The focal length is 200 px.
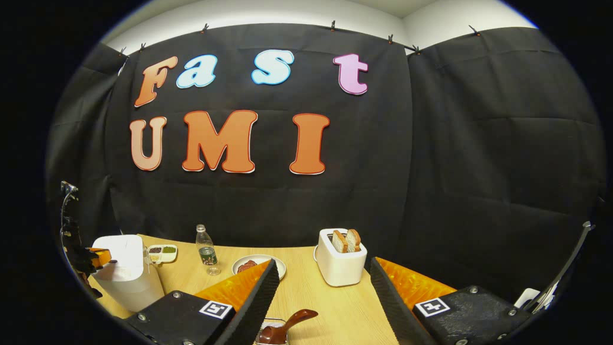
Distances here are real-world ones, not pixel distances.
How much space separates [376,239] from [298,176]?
599mm

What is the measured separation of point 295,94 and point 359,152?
0.440m

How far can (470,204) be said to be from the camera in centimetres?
54.6

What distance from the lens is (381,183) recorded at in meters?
0.923

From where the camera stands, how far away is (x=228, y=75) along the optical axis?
0.737 m

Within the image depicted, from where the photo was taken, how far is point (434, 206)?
726 mm

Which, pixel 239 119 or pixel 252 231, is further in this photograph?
pixel 252 231

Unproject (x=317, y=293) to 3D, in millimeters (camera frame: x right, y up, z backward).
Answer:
(25, -434, -484)

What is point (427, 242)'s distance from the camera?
71.4 centimetres

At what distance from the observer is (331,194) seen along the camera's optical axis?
894 millimetres

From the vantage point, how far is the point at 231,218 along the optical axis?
0.840m

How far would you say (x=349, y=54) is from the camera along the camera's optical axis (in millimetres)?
804

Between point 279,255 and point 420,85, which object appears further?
point 420,85

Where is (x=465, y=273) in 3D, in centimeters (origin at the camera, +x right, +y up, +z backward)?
(67.0, -49.7, -47.4)

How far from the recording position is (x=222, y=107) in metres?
0.758

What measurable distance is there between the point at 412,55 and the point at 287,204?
1.276m

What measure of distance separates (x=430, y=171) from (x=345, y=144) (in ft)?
1.473

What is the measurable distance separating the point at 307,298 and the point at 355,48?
4.218 feet

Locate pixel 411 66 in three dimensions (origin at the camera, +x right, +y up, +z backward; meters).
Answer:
(0.638, 0.773, -0.875)

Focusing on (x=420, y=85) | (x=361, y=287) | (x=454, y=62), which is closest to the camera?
(x=361, y=287)

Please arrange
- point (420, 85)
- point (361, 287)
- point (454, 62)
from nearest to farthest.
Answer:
1. point (361, 287)
2. point (454, 62)
3. point (420, 85)

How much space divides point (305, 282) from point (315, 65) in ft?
3.445
